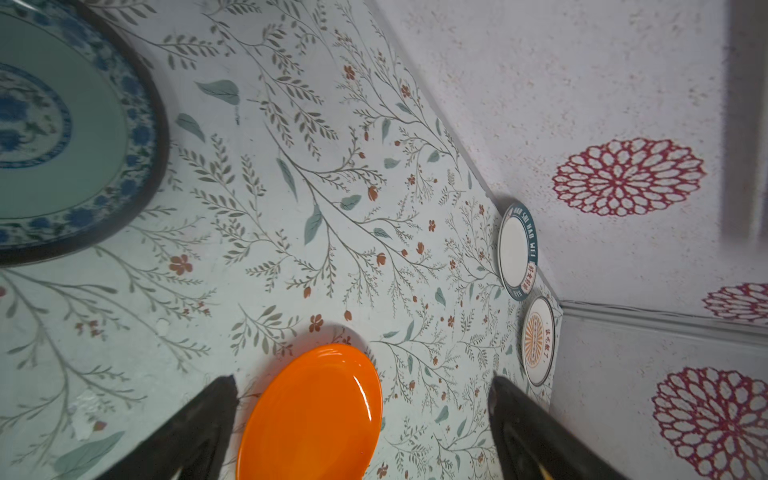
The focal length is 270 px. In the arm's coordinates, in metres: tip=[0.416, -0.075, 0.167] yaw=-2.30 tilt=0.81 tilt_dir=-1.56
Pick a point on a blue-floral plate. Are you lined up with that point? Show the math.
Blue-floral plate: pixel (63, 124)
Where the gripper would land if lowered straight down: (236, 313)
Gap right in the picture ≈ -0.102 m
Gap up in the picture ≈ 0.121 m
Picture right, in the arm's axes = (cos(yaw), sin(yaw)) = (cos(-2.30), sin(-2.30)) = (-0.666, -0.746)
Picture up, in the arm's axes = (-sin(yaw), cos(yaw)) = (0.746, -0.666)
Move = gap right × picture right + gap up × picture up = -0.102 × (-0.666, -0.746) + 0.121 × (0.746, -0.666) = (0.158, -0.004) m
Target = tip + move = (0.416, -0.075) + (0.158, -0.004) = (0.574, -0.079) m
Distance to move = √(0.158² + (-0.004)²) = 0.158 m
Lined up (within 0.02 m)? 0.158 ≥ 0.02, so no
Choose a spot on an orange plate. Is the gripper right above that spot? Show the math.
Orange plate: pixel (311, 416)
Where the gripper would land if lowered straight down: (236, 313)
Gap right in the picture ≈ 0.068 m
Gap up in the picture ≈ -0.100 m
Picture right, in the arm's axes = (cos(yaw), sin(yaw)) = (cos(-2.30), sin(-2.30)) = (-0.666, -0.746)
Picture up, in the arm's axes = (-sin(yaw), cos(yaw)) = (0.746, -0.666)
Move = gap right × picture right + gap up × picture up = 0.068 × (-0.666, -0.746) + (-0.100) × (0.746, -0.666) = (-0.120, 0.016) m
Target = tip + move = (0.416, -0.075) + (-0.120, 0.016) = (0.296, -0.059) m
Distance to move = √((-0.120)² + 0.016²) = 0.121 m
Lined up (within 0.02 m)? 0.121 ≥ 0.02, so no
